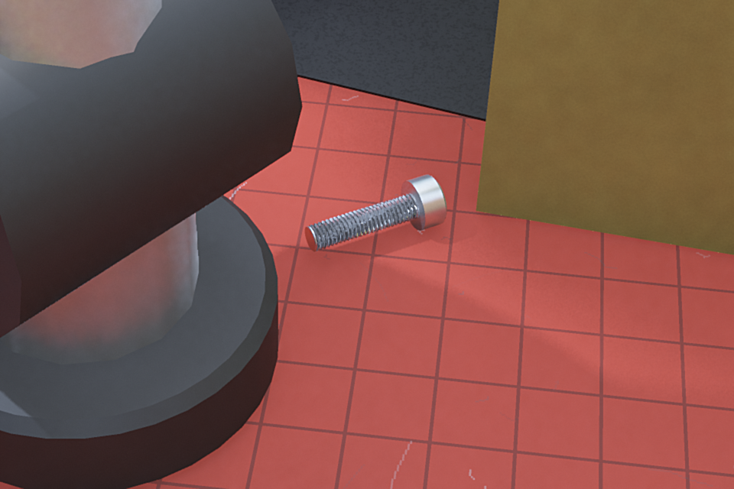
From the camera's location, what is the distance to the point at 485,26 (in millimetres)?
661

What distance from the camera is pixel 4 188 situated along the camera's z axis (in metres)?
0.390

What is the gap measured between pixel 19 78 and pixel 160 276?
0.298 ft

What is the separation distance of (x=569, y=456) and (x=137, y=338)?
14.3 cm

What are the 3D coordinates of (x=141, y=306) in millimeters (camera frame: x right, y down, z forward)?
(-68, 19, 468)

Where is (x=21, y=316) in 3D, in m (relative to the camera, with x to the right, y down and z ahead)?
(-0.092, 0.019, 0.415)

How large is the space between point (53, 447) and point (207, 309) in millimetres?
66

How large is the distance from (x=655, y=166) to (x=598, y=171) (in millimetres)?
20

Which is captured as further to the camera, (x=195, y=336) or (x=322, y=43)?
(x=322, y=43)

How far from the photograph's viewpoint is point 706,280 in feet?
1.833

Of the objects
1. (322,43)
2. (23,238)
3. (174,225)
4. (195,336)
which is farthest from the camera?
(322,43)

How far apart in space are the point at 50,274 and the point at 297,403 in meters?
0.126

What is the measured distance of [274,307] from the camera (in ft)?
1.639

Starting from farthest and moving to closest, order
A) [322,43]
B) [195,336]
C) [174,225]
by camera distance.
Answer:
[322,43] > [195,336] > [174,225]

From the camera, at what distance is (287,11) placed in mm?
664

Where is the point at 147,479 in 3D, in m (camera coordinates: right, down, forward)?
(-0.068, 0.073, 0.481)

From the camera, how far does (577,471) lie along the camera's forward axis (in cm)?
49.5

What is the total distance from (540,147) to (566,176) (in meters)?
0.016

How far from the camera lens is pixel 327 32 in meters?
0.655

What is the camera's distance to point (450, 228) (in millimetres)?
573

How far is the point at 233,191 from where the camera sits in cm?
58.4

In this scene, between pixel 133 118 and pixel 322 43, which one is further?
pixel 322 43

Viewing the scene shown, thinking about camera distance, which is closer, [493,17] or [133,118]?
[133,118]
